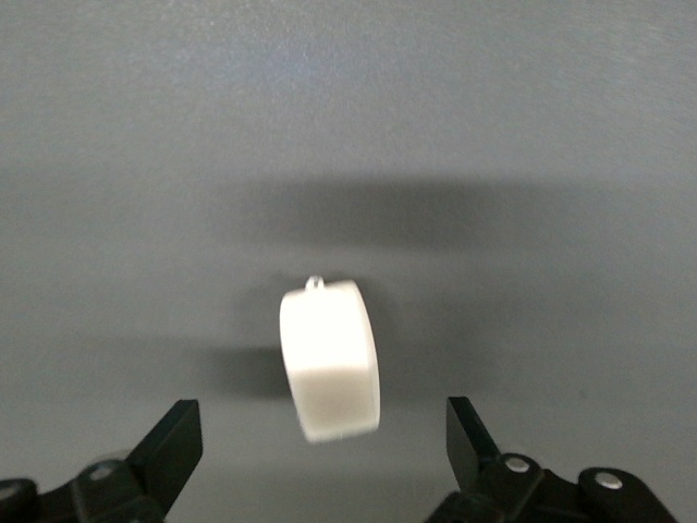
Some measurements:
Input: Distance, please: fingertips to the bun.
A. 2.6 centimeters
B. 0.6 centimeters
C. 1.2 centimeters
Output: A
